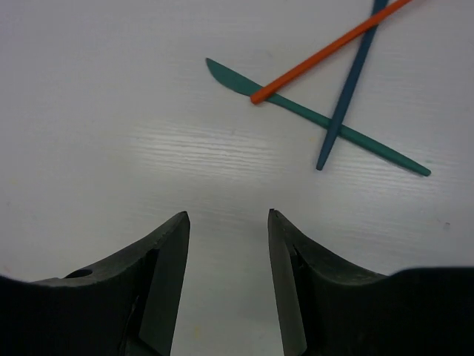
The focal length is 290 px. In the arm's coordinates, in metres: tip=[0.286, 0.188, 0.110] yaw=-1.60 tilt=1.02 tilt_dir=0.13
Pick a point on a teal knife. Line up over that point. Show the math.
Teal knife: pixel (311, 114)
Going straight down, the gripper lands at: (260, 217)
Offset right in the picture ≈ 0.043 m
Offset up in the picture ≈ 0.077 m
Picture right, in the arm's axes = (cos(yaw), sin(yaw)) = (cos(-1.60), sin(-1.60)) = (-0.029, -1.000)
Picture up, in the arm's axes = (-sin(yaw), cos(yaw)) = (1.000, -0.029)
Move = offset right × picture right + offset up × picture up = 0.043 × (-0.029, -1.000) + 0.077 × (1.000, -0.029) = (0.076, -0.045) m
Goal = tip + move = (0.286, 0.188) + (0.076, -0.045) = (0.362, 0.143) m
Length of the move = √(0.076² + (-0.045)²) = 0.088 m
Lined up before moving (within 0.02 m)? 0.088 ≥ 0.02, so no
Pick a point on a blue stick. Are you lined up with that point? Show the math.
Blue stick: pixel (348, 82)
Going straight down, the gripper lands at: (260, 217)
Offset right in the picture ≈ 0.071 m
Offset up in the picture ≈ 0.099 m
Picture right, in the arm's axes = (cos(yaw), sin(yaw)) = (cos(-1.60), sin(-1.60)) = (-0.029, -1.000)
Picture up, in the arm's axes = (-sin(yaw), cos(yaw)) = (1.000, -0.029)
Move = offset right × picture right + offset up × picture up = 0.071 × (-0.029, -1.000) + 0.099 × (1.000, -0.029) = (0.097, -0.074) m
Goal = tip + move = (0.286, 0.188) + (0.097, -0.074) = (0.383, 0.114) m
Length of the move = √(0.097² + (-0.074)²) = 0.122 m
Lined up (within 0.02 m)? 0.122 ≥ 0.02, so no
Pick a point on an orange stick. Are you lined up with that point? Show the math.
Orange stick: pixel (333, 48)
Going straight down, the gripper lands at: (260, 217)
Offset right in the picture ≈ 0.061 m
Offset up in the picture ≈ 0.126 m
Picture right, in the arm's axes = (cos(yaw), sin(yaw)) = (cos(-1.60), sin(-1.60)) = (-0.029, -1.000)
Picture up, in the arm's axes = (-sin(yaw), cos(yaw)) = (1.000, -0.029)
Move = offset right × picture right + offset up × picture up = 0.061 × (-0.029, -1.000) + 0.126 × (1.000, -0.029) = (0.124, -0.065) m
Goal = tip + move = (0.286, 0.188) + (0.124, -0.065) = (0.410, 0.123) m
Length of the move = √(0.124² + (-0.065)²) = 0.140 m
Lined up (within 0.02 m)? 0.140 ≥ 0.02, so no
